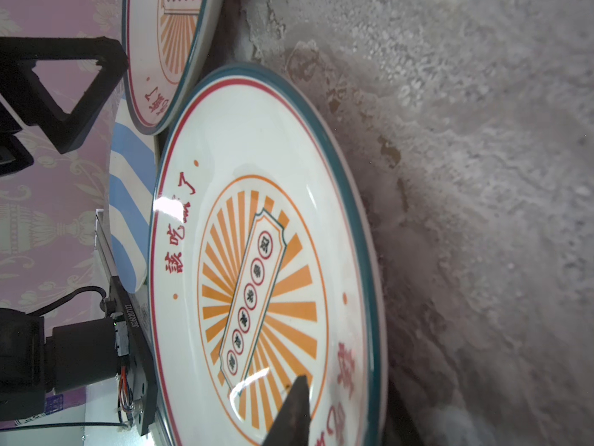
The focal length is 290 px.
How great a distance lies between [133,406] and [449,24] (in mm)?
398

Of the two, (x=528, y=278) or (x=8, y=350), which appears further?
(x=8, y=350)

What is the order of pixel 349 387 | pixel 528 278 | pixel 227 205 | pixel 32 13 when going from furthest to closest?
pixel 32 13 > pixel 227 205 > pixel 349 387 > pixel 528 278

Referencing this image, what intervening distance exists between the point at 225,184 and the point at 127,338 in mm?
271

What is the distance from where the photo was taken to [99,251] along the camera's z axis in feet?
1.89

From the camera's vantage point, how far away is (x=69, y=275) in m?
0.61

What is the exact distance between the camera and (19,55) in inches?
7.97

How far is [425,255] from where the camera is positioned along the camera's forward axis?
0.266 ft

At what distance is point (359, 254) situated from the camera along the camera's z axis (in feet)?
0.23

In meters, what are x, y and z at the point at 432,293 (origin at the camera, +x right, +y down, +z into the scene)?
(0.040, 0.020, 0.079)

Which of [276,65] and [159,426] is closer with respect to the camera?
[276,65]

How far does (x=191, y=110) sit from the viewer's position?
16.3cm

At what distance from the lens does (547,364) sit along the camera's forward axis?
2.28 inches

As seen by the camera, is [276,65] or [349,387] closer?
[349,387]

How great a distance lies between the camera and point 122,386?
367 millimetres

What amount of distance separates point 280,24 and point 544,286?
0.478 feet

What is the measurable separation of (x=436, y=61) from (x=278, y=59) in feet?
0.28

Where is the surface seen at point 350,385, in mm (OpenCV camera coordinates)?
(16, 46, 84)

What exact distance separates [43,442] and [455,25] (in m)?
1.05

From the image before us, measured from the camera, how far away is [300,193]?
11.3cm

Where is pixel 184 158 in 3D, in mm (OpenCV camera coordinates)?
(-65, -36, 182)

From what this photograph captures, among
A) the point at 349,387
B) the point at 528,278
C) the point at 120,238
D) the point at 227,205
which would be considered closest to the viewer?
the point at 528,278

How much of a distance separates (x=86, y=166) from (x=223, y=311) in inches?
20.79
